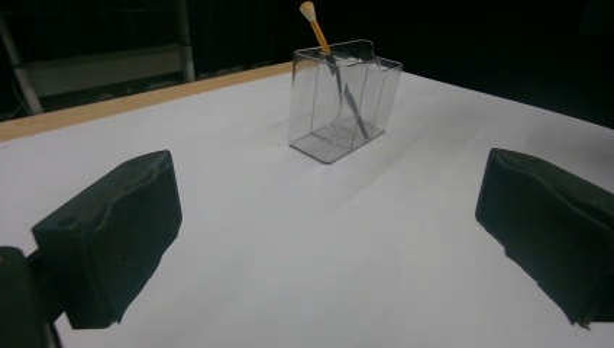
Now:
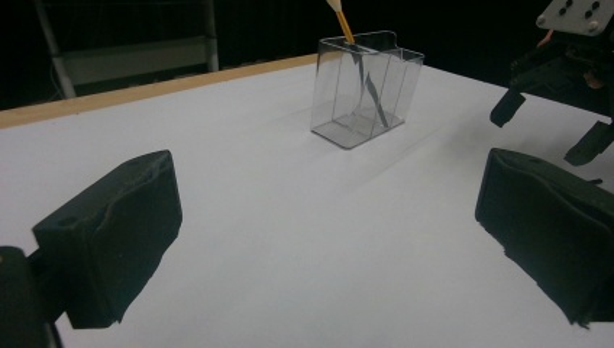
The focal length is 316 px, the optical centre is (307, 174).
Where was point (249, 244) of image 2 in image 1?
[224, 278]
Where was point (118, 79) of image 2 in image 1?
[88, 89]
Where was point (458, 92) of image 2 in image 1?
[436, 97]
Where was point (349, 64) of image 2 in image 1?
[326, 75]
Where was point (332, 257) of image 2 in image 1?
[315, 288]
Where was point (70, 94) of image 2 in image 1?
[36, 109]
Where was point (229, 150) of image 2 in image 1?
[202, 170]
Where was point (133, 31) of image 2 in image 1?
[103, 39]
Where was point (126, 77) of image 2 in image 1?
[97, 87]
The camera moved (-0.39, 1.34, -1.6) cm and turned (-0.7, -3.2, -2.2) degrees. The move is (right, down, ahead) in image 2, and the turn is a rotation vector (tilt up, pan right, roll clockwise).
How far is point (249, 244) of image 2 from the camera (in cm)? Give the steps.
Same point in image 1: (224, 278)
Lens distortion: small
With the camera's turn undone = (224, 278) rotated by (0.7, 3.2, 2.2) degrees = (239, 270)
Shift in y = 270 - 244 = 26 px
Pixels from centre = 270 - 174 = 96 px
Depth = (focal length × move down - pixels from centre × move ahead) / shift = (316 × 1.34 - 96 × (-1.6)) / 26 = (423.44 - (-153.6)) / 26 = 577.04 / 26 = 22.2 cm
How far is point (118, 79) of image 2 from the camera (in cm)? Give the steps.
Same point in image 1: (88, 89)
Lens distortion: small
With the camera's turn undone = (88, 89) rotated by (0.7, 3.2, 2.2) degrees = (116, 80)
Shift in x = 116 - 118 = -2 px, too small to triangulate
Depth by eye ≈ 158.6 cm
